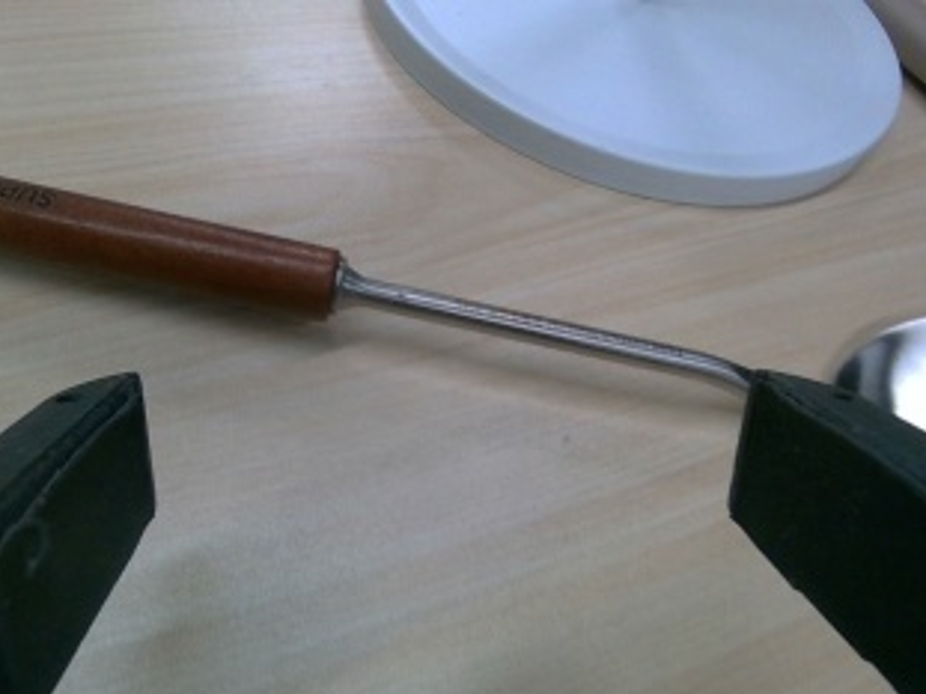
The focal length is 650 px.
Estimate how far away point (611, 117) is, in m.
0.211
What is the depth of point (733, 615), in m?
0.142
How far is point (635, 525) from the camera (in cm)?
15.0
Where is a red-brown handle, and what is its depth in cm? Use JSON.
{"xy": [66, 227], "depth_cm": 14.7}
